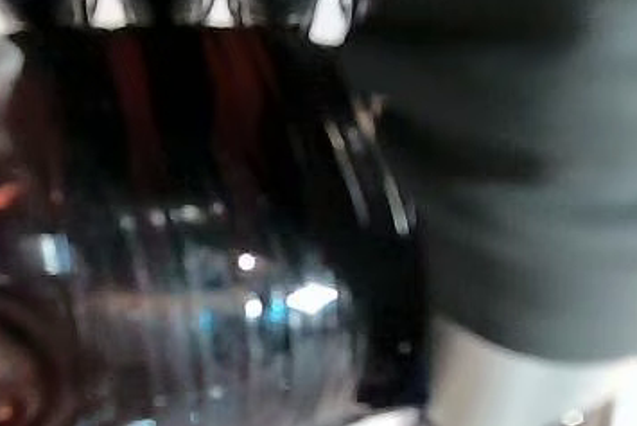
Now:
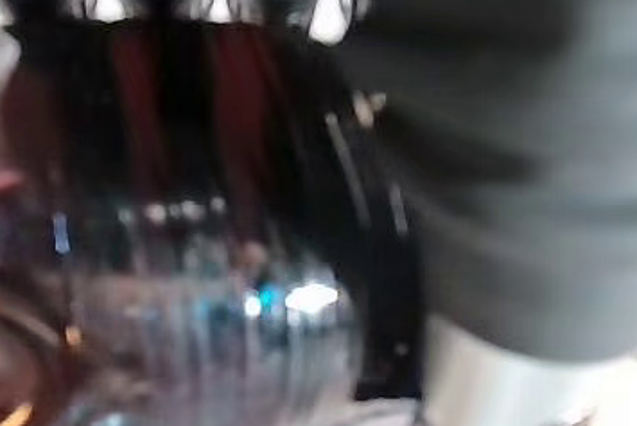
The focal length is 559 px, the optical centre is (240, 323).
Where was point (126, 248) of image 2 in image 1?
moved
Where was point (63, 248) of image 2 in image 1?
moved
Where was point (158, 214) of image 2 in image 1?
moved
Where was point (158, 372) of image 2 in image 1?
moved
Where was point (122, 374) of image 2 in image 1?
moved
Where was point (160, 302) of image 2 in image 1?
moved
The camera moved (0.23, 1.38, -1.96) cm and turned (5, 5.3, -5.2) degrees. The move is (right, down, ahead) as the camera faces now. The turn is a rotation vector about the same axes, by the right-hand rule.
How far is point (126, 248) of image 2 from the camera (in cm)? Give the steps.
Same point in image 1: it moved, so can't triangulate
Estimated depth ≈ 7.0 cm
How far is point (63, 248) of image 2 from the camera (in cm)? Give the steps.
Same point in image 1: it moved, so can't triangulate
Estimated depth ≈ 6.8 cm
